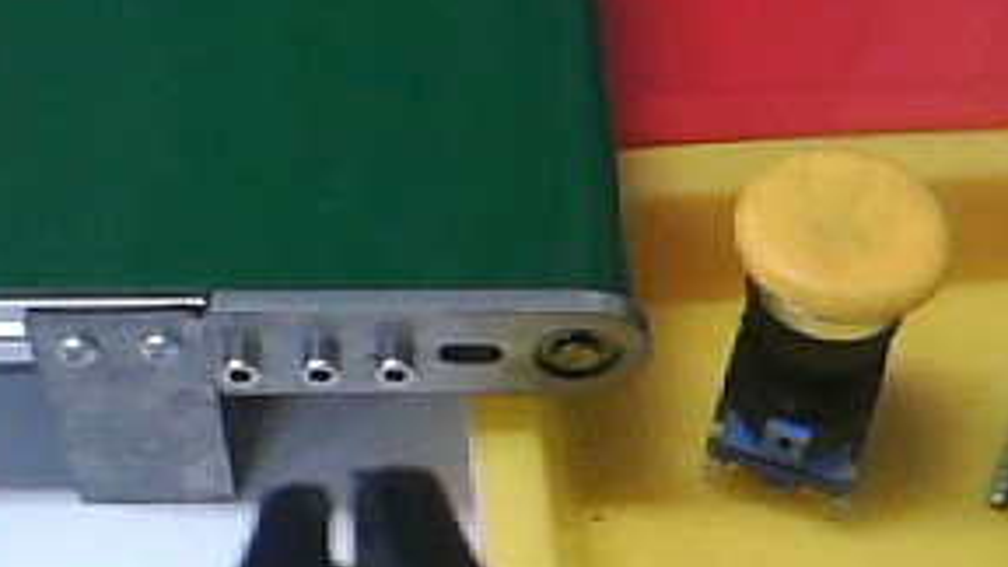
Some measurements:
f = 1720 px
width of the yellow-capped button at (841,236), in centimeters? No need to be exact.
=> Around 4 cm across.
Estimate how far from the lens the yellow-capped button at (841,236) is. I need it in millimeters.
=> Around 308 mm.
